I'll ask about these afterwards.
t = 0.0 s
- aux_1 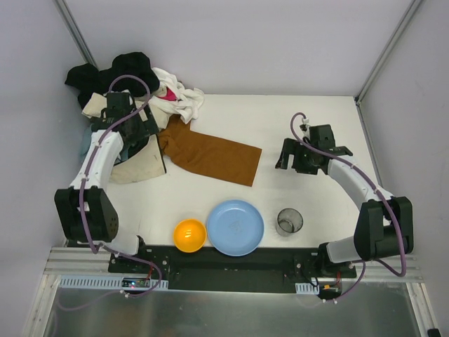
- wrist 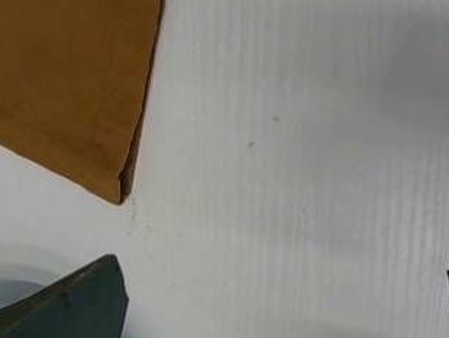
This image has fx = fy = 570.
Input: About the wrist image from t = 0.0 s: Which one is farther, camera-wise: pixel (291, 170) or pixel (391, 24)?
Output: Probably pixel (291, 170).
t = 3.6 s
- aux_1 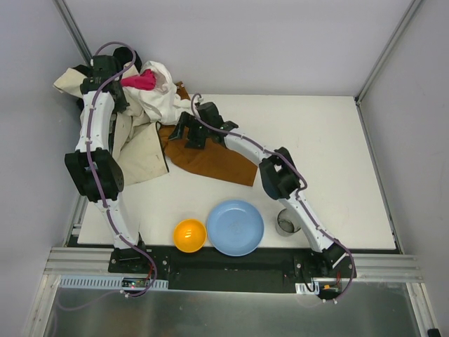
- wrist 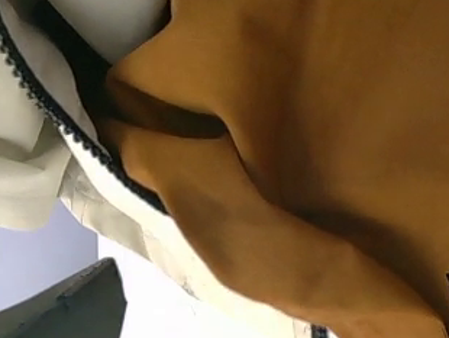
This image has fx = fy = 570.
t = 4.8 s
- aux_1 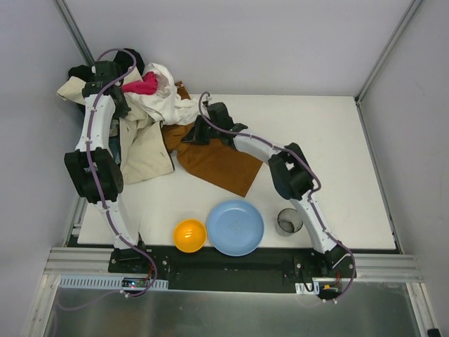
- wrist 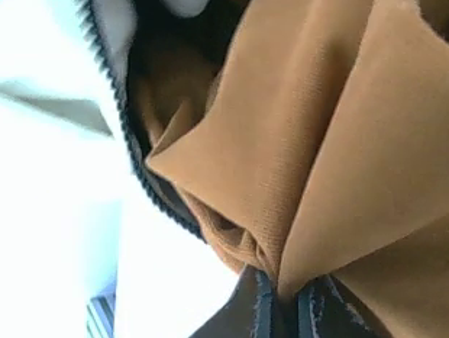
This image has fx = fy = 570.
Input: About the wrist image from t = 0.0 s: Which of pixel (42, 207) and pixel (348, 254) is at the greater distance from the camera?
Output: Pixel (42, 207) sits farther back.
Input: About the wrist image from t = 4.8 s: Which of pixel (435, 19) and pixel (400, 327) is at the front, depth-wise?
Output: Going with pixel (400, 327).
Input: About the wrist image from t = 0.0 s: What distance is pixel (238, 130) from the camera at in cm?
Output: Pixel (238, 130) sits about 24.1 cm away.
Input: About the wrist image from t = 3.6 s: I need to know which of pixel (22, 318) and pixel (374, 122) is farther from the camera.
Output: Pixel (374, 122), I'd say.
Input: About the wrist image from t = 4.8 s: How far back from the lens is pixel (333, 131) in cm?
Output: That's 12.9 cm.
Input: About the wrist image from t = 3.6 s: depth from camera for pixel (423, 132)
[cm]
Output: Depth: 15.5 cm.
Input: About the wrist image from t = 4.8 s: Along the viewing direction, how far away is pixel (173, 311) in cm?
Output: 45.9 cm, roughly.
